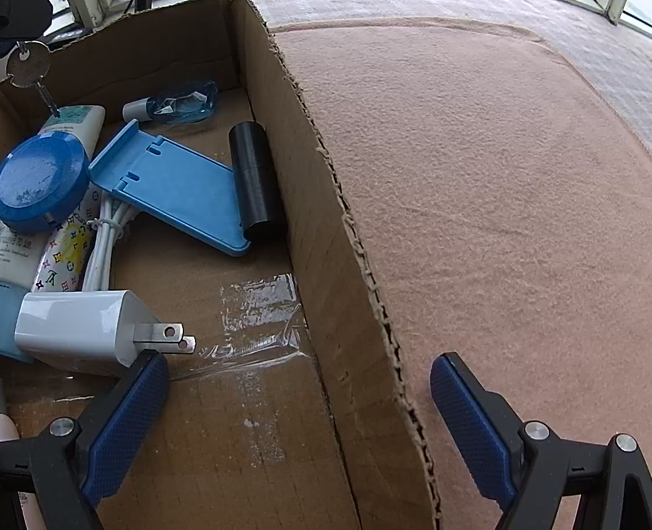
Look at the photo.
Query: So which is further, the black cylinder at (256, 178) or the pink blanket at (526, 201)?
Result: The farther one is the pink blanket.
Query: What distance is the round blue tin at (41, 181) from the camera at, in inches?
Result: Its depth is about 4.1 inches.
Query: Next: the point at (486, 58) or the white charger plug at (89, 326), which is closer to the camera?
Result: The white charger plug at (89, 326), by the look of it.
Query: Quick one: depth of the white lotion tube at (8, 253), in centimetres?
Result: 10.1 centimetres, roughly.
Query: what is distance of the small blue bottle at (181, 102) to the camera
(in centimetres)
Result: I'd estimate 16.6 centimetres.
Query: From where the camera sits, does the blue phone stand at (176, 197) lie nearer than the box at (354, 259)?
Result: No.
